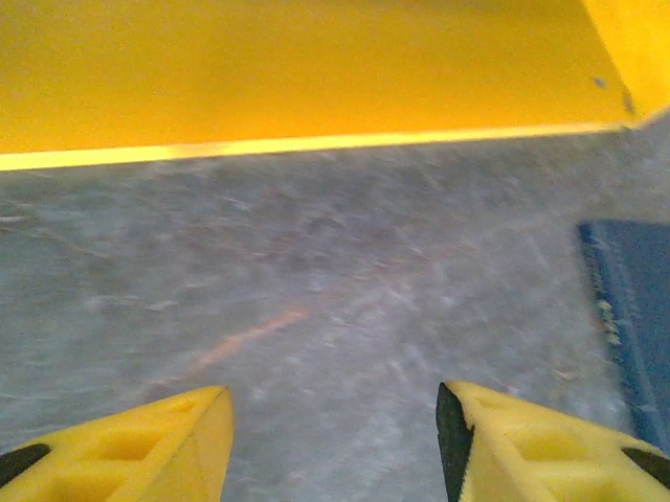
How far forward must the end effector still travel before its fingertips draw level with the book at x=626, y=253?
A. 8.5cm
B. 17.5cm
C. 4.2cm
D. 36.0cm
B
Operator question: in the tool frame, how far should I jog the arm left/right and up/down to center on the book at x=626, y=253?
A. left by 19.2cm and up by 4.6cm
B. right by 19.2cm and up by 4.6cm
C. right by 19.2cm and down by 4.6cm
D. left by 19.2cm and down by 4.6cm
C
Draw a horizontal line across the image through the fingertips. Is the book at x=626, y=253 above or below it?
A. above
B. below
A
